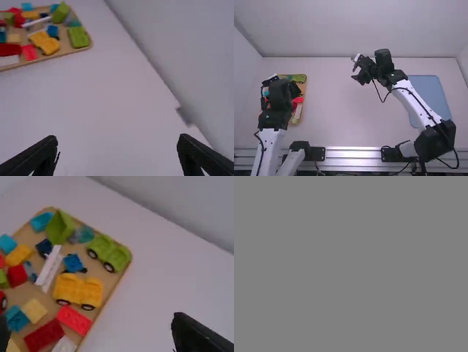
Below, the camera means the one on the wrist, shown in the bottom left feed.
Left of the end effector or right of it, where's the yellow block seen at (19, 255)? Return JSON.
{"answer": "left"}
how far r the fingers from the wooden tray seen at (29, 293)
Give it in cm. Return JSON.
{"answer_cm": 32.4}
